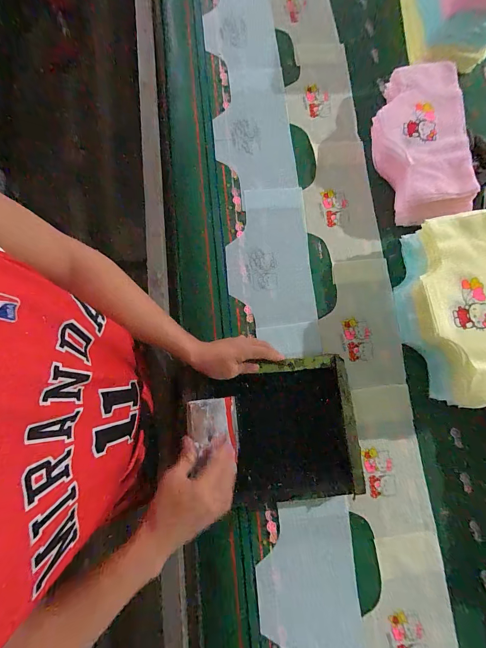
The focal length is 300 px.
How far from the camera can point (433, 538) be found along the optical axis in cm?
51.5

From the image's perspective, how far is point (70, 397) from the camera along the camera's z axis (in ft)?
0.94

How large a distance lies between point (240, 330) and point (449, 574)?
0.55 meters

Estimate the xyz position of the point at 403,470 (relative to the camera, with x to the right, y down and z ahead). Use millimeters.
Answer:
(287, 261, 540)

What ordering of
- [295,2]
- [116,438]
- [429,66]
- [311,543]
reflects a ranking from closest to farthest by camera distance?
[116,438] < [311,543] < [429,66] < [295,2]

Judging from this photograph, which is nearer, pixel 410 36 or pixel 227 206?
pixel 227 206

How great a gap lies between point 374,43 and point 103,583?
1.14m

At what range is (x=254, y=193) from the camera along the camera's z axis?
60.2cm

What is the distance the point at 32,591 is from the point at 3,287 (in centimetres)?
24.4

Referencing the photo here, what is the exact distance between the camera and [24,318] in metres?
0.22

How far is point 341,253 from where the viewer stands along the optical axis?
1.952 feet

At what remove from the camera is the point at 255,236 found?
23.29 inches

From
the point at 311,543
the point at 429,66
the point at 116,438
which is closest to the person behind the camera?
the point at 116,438

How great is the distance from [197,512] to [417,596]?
41.1cm

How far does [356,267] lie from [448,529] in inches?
19.62

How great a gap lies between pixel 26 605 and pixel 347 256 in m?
0.63

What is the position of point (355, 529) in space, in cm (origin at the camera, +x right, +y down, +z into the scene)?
(19.3, 35.1, 52.2)

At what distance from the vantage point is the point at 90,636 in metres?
0.33

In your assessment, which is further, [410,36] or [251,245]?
[410,36]

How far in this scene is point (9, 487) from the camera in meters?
0.23

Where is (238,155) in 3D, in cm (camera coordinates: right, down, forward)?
(-0.8, -35.5, 61.5)

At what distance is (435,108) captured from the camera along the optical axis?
57.6cm
